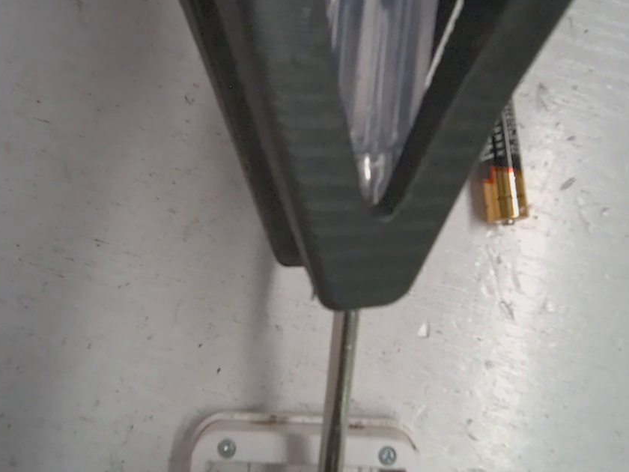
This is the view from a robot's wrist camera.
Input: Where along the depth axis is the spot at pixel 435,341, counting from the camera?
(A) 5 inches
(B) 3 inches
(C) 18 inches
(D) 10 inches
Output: (A) 5 inches
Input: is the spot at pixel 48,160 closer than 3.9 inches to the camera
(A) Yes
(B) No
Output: (B) No
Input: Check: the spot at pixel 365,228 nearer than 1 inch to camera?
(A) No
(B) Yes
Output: (A) No
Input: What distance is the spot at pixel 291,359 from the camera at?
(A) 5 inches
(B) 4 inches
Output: (A) 5 inches
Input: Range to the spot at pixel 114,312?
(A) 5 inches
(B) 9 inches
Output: (A) 5 inches
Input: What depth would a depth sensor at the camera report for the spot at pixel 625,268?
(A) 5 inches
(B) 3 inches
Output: (A) 5 inches
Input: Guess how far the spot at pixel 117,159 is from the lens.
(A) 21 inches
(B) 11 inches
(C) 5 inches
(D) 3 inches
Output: (C) 5 inches
